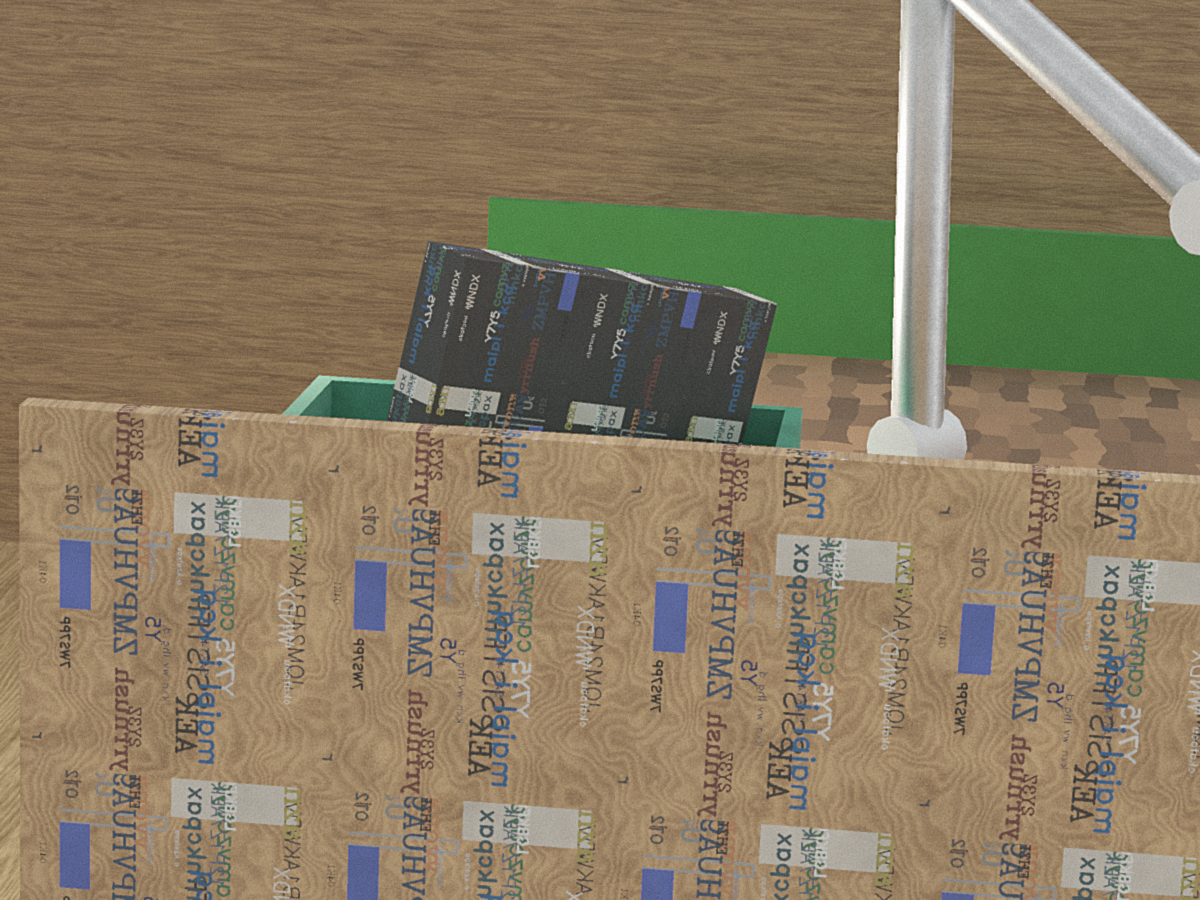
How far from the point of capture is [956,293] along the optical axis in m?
3.813

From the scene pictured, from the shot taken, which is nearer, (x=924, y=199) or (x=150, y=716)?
(x=150, y=716)

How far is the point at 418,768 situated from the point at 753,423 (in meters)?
0.737

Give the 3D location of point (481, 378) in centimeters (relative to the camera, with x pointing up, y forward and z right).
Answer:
(5.3, 237.0, -8.8)

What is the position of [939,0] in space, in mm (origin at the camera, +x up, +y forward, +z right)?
(362, 2561, 273)

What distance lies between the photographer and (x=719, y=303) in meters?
2.485

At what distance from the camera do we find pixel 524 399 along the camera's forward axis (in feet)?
7.869

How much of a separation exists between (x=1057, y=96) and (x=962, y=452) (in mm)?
326

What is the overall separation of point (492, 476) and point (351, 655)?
142 millimetres

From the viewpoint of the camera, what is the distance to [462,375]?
2359 millimetres

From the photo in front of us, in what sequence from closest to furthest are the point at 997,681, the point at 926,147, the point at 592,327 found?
the point at 997,681
the point at 592,327
the point at 926,147

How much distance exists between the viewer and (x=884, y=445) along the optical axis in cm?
264.0

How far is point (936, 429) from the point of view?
2635 millimetres

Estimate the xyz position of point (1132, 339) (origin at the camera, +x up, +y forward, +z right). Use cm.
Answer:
(13.2, 380.2, 63.7)

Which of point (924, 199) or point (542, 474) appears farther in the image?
point (924, 199)

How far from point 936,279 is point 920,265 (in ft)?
0.059

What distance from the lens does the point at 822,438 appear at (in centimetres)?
343.2

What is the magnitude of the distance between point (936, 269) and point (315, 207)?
311.8cm

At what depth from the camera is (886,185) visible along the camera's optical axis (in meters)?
5.444

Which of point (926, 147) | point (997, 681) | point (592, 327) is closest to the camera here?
point (997, 681)

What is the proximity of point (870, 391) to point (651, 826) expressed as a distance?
1808 millimetres

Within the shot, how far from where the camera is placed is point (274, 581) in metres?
1.897

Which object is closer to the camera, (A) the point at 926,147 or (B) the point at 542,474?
(B) the point at 542,474
